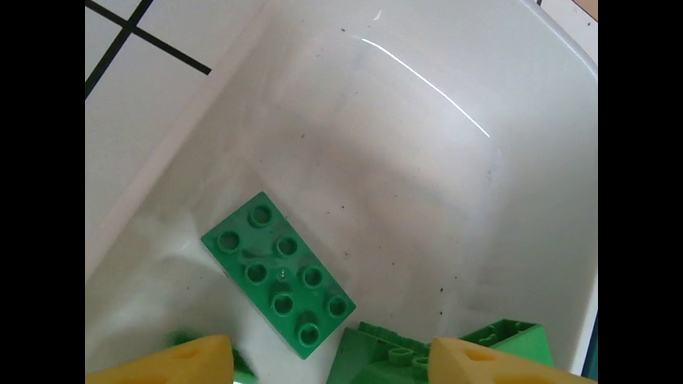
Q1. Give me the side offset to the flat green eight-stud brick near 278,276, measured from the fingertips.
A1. 2.0 cm left.

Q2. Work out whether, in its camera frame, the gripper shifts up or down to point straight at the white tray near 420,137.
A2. Up.

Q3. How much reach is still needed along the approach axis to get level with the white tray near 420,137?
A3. About 13.2 cm.

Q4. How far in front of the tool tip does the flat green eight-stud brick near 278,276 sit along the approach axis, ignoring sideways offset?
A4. About 5.1 cm.

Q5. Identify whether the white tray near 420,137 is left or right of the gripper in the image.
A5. Right.

